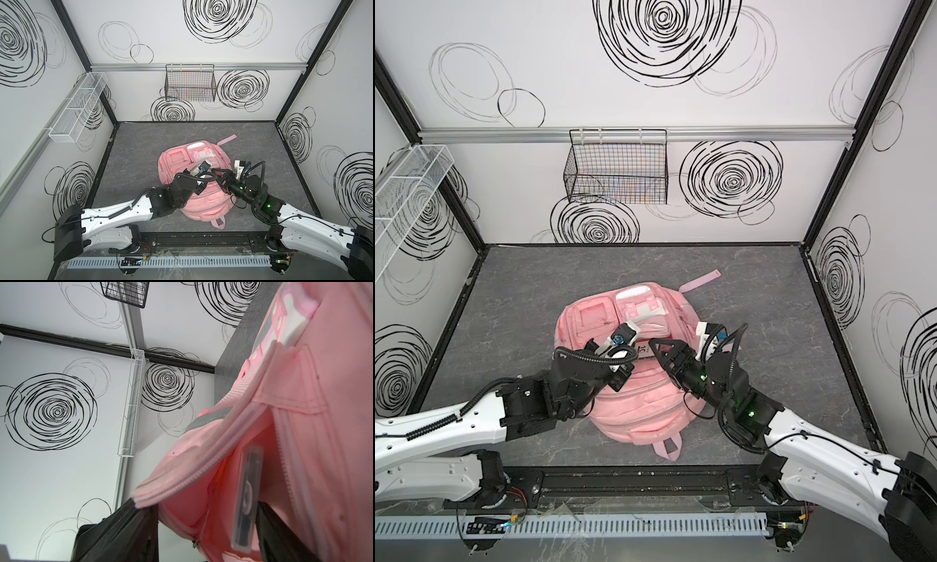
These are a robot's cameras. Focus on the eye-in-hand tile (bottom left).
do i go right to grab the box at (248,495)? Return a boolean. True
